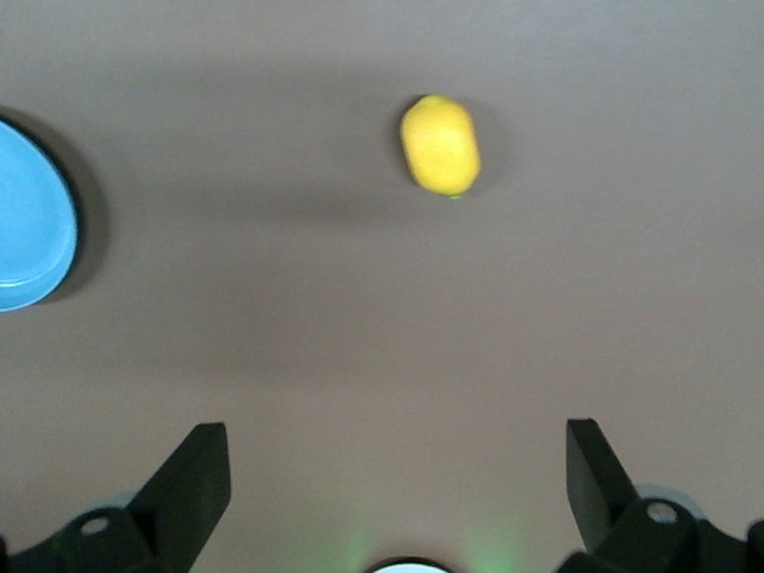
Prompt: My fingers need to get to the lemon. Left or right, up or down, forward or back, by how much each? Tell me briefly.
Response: Shift 15 mm to the right, 93 mm up and 317 mm forward.

